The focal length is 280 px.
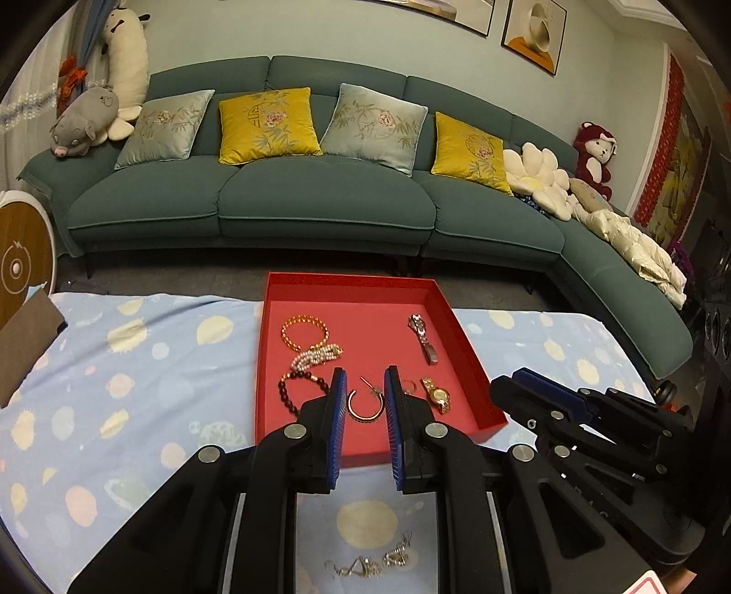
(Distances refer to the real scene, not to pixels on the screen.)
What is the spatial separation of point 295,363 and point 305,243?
0.65m

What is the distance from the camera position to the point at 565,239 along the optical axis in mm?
1055

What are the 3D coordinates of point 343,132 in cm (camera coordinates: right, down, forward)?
(-10.1, -73.8, 103.4)

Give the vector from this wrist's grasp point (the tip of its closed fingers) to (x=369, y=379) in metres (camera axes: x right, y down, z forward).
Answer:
(0.003, 0.049, 0.189)

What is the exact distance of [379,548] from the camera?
0.588 feet

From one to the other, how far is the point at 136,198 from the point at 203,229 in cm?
29.0

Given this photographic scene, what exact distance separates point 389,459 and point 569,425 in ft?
0.58

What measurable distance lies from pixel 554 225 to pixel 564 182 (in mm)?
658

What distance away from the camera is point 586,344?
0.45 m

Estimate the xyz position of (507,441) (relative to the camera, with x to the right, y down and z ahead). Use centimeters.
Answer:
(16.7, 15.9, 27.9)

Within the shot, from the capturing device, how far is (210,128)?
0.93 m

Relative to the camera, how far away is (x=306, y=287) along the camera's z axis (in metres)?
0.38

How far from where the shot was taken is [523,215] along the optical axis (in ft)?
3.33

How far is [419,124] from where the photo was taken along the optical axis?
42.83 inches

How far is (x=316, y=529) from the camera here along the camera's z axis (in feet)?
0.61

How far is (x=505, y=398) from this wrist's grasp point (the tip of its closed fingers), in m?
0.07

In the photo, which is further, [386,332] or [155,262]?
[155,262]

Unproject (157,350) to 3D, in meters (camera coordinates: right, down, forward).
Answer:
(-0.260, 0.054, 0.278)

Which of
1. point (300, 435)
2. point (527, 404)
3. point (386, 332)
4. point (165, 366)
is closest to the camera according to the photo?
point (300, 435)

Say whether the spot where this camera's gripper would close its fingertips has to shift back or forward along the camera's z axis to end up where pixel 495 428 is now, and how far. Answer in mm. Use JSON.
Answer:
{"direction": "forward", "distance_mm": 113}

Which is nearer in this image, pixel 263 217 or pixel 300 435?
pixel 300 435

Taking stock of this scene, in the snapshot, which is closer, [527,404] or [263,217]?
[527,404]

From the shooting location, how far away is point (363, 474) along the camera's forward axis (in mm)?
233

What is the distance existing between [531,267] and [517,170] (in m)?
0.58

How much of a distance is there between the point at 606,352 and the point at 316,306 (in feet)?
1.98

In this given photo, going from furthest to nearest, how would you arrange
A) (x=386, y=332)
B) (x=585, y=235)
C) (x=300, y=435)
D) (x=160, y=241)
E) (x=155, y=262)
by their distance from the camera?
(x=585, y=235), (x=155, y=262), (x=160, y=241), (x=386, y=332), (x=300, y=435)

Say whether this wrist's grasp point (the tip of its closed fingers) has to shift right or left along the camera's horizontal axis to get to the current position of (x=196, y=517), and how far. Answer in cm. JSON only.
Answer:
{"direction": "left", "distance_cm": 3.7}
